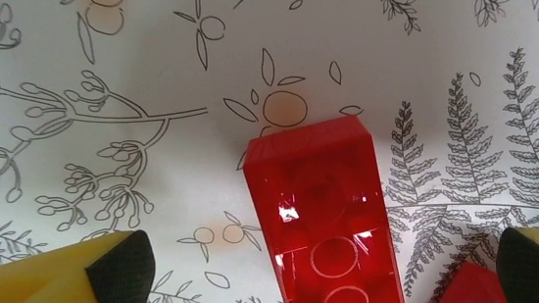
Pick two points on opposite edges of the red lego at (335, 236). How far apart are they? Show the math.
True size ≈ 3.2 cm
Edges: (268, 250), (388, 226)
Apparent size = √((388 − 268)² + (250 − 226)²) = 122 px
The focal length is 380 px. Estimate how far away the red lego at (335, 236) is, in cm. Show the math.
Distance = focal length × true size ÷ apparent size = 380 × 3.2 ÷ 122 = 10.0 cm
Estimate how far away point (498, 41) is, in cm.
11.4
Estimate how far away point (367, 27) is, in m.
0.109
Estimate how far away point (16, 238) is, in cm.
11.3
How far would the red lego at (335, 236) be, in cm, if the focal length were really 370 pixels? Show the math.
Distance = focal length × true size ÷ apparent size = 370 × 3.2 ÷ 122 = 9.7 cm
